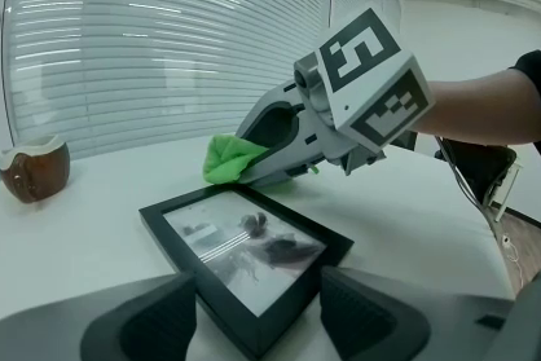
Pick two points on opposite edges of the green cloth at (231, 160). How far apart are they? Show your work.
Physical size ≈ 4.9 cm
Opposite edges: (224, 183), (240, 138)
Size in pixels = √((240 - 224)² + (183 - 138)²) = 48 px
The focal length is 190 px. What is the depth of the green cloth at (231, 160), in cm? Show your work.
Depth = focal length × physical size / size in pixels = 190 × 4.9 / 48 = 19.4 cm
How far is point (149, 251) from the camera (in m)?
0.137
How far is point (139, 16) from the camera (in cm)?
30.4
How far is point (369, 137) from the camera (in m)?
0.129
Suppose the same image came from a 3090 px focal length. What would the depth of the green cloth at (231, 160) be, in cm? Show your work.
Depth = focal length × physical size / size in pixels = 3090 × 4.9 / 48 = 315.4 cm
